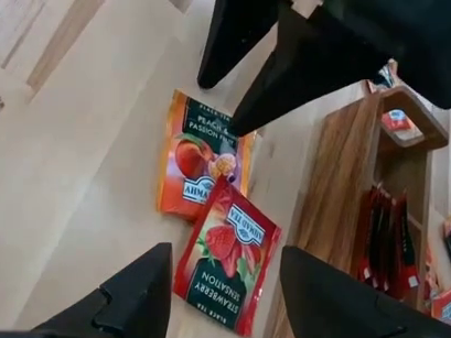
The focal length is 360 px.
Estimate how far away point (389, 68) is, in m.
0.383
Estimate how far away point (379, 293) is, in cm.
7.5
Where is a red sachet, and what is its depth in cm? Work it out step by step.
Pixel: (229, 249)
Opposite edges: (209, 316), (244, 197)
Apparent span = sqrt((244 - 209)**2 + (316 - 197)**2) = 124 px
Actual span ~ 7.4 cm
Distance from the camera = focal length * actual span / apparent span = 360 * 7.4 / 124 = 21.5 cm
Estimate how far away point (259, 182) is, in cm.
24.7
